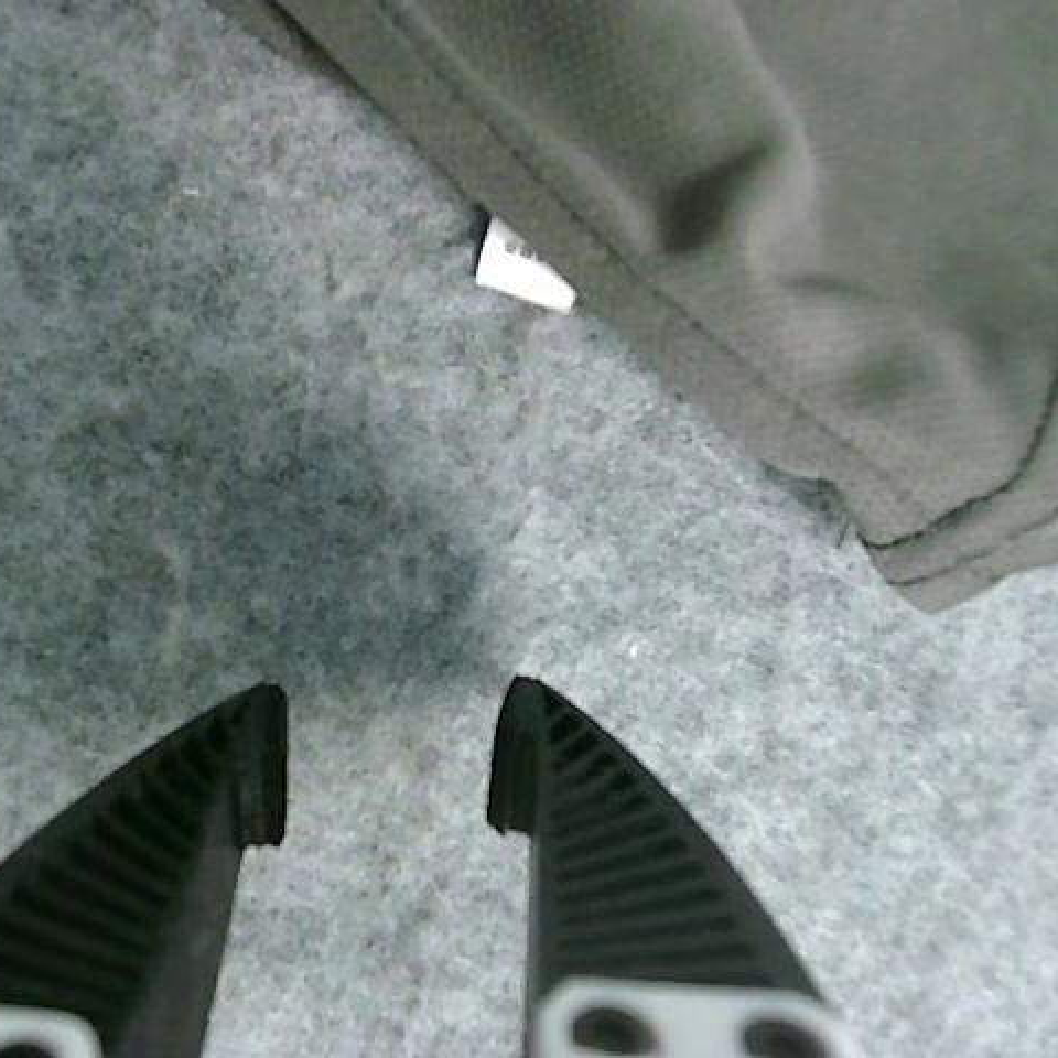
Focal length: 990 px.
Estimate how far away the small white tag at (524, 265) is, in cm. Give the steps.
Actual size ≈ 1.2 cm
Opposite edges: (479, 250), (563, 278)
Size in the image = √((563 - 479)² + (278 - 250)²) = 89 px
Depth = focal length × actual size / size in the image = 990 × 1.2 / 89 = 13.3 cm
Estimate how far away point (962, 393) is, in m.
0.140
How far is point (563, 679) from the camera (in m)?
0.137
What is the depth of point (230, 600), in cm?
13.5
